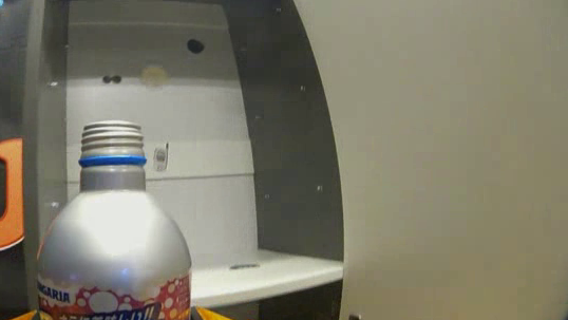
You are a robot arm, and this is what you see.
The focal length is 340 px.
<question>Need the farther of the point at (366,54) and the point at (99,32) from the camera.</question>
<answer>the point at (99,32)</answer>
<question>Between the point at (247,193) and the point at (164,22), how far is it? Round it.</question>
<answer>44cm</answer>
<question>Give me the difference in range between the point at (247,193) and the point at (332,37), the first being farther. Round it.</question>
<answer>23cm</answer>
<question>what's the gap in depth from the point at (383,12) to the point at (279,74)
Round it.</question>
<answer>21cm</answer>
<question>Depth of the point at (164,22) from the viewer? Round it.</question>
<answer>64cm</answer>
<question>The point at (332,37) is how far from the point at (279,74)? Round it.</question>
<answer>15cm</answer>
